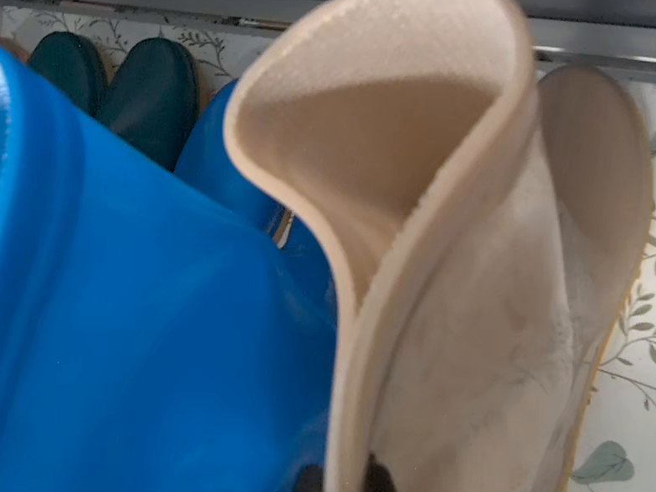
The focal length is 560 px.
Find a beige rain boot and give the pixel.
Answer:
[440, 225]

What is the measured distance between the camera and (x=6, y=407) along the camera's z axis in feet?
0.386

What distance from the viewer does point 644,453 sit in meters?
0.293

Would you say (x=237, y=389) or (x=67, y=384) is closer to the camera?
(x=67, y=384)

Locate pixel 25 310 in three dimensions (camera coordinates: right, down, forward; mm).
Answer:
(-60, 11, 115)

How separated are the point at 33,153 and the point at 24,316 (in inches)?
1.18

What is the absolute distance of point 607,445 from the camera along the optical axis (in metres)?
0.300

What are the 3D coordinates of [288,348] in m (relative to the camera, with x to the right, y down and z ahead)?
(-0.015, 0.036, 0.227)

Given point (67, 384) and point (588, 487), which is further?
point (588, 487)

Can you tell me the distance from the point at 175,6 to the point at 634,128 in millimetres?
385

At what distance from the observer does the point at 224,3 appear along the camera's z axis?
0.466 m

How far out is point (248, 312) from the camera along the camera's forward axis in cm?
20.4

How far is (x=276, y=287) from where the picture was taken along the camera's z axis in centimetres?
21.9

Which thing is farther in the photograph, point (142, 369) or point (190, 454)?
point (190, 454)

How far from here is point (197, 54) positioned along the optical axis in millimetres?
449

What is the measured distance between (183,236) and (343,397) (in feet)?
0.325

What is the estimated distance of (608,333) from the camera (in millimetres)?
305

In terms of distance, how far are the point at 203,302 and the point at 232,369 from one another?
28 millimetres
